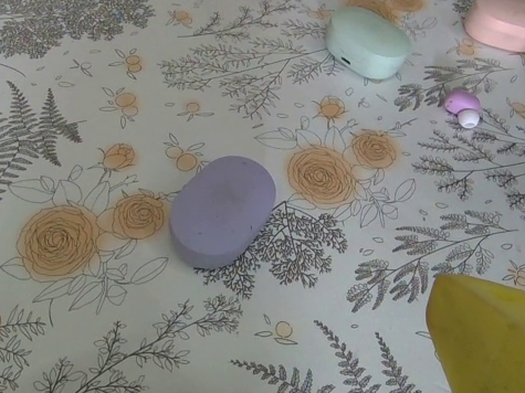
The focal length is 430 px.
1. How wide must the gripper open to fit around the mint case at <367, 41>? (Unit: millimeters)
58 mm
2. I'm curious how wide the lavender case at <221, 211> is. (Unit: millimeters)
41 mm
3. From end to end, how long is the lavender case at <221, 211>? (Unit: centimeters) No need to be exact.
6 cm
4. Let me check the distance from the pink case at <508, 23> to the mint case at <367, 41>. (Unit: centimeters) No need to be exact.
12 cm
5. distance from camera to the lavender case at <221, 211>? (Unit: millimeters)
201 mm
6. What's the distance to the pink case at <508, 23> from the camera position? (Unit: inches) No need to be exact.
12 in
